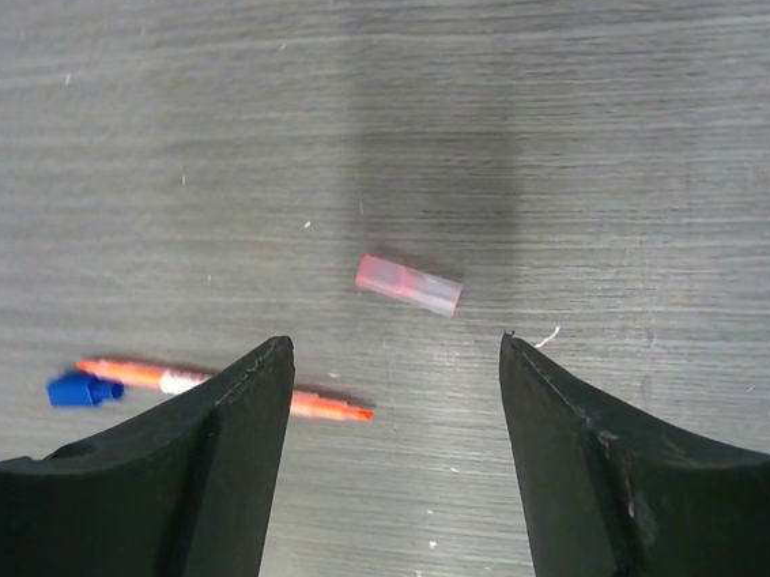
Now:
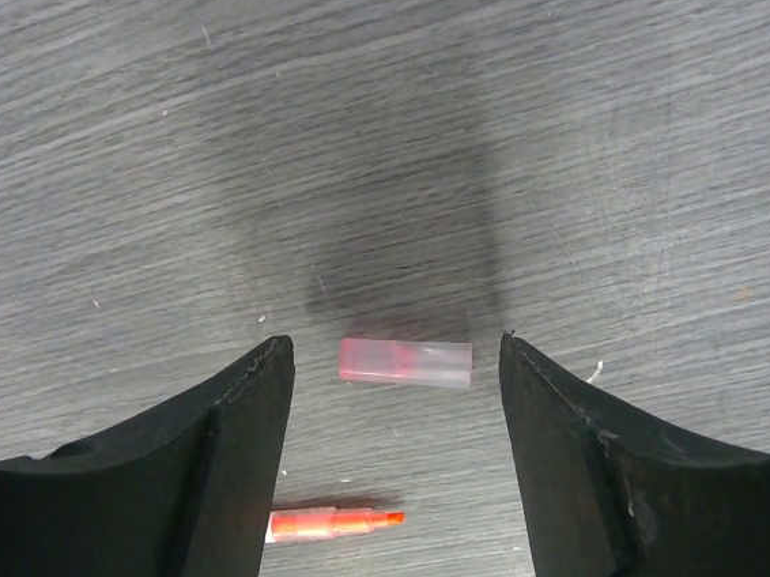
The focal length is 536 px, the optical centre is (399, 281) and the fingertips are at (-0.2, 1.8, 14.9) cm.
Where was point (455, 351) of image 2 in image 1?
[448, 286]
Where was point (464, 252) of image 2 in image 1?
[475, 211]
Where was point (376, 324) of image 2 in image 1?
[393, 251]
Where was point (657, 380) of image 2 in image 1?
[598, 353]
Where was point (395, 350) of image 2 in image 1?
[402, 274]
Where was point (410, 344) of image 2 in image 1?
[415, 272]
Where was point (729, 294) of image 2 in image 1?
[669, 297]
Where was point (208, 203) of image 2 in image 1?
[294, 124]
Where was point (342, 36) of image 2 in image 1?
[429, 25]
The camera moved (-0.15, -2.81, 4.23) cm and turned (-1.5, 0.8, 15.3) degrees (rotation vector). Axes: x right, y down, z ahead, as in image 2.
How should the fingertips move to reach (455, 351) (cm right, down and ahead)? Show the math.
In image 1: (448, 286)
Lens distortion: small
Without the rotation = (448, 286) rotated by (1.5, -0.8, -15.3) degrees = (438, 260)
Parallax in y = 260 - 351 = -91 px
Pixels from centre = 260 - 281 = -21 px
Depth = (focal length · move down - pixels from centre · move ahead) / parallax = (536 · (-2.81) - (-21) · 4.23) / (-91) = (-1506.16 - (-88.83)) / (-91) = -1417.33 / (-91) = 15.6 cm
Right of the camera = (x - centre x) · depth / focal length = (455 - 399) · 15.6 / 536 = 1.6 cm
Down from the camera = (y - centre y) · depth / focal length = (351 - 281) · 15.6 / 536 = 2.0 cm
Offset = (right, down, depth) - fingertips = (1.6, 2.0, 15.6) - (-0.2, 1.8, 14.9) = (1.8, 0.2, 0.7) cm
Would the fingertips close on that exact spot? yes
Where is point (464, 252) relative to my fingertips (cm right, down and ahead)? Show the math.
In image 1: (475, 211)
Lens distortion: small
Without the rotation = (475, 211) rotated by (1.5, -0.8, -15.3) degrees = (445, 180)
Parallax in y = 180 - 252 = -72 px
Pixels from centre = 180 - 281 = -101 px
Depth = (focal length · move down - pixels from centre · move ahead) / parallax = (536 · (-2.81) - (-101) · 4.23) / (-72) = (-1506.16 - (-427.23)) / (-72) = -1078.93 / (-72) = 15.0 cm
Right of the camera = (x - centre x) · depth / focal length = (464 - 399) · 15.0 / 536 = 1.8 cm
Down from the camera = (y - centre y) · depth / focal length = (252 - 281) · 15.0 / 536 = -0.8 cm
Offset = (right, down, depth) - fingertips = (1.8, -0.8, 15.0) - (-0.2, 1.8, 14.9) = (2.0, -2.6, 0.1) cm
Would the fingertips close on that exact spot? no
